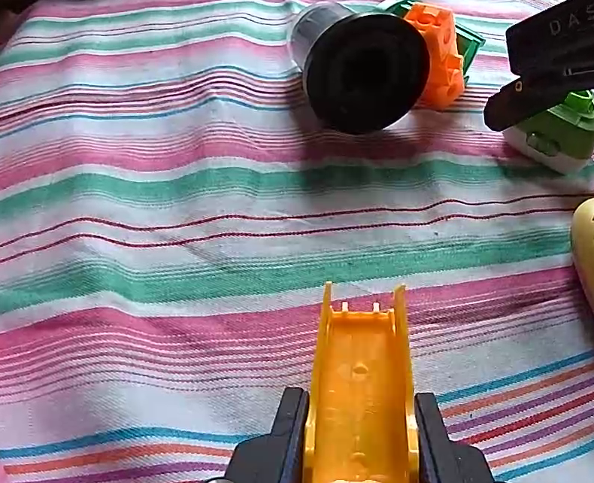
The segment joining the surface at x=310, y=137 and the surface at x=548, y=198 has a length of 11.2 centimetres.
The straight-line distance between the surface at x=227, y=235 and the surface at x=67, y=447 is 8.7 centimetres.
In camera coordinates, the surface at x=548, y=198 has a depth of 19.0 centimetres.
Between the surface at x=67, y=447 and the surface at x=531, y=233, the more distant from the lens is the surface at x=531, y=233.
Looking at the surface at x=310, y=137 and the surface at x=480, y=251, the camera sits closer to the surface at x=480, y=251.
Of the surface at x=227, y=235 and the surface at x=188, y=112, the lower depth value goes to the surface at x=227, y=235.
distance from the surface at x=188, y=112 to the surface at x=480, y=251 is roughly 14.1 centimetres
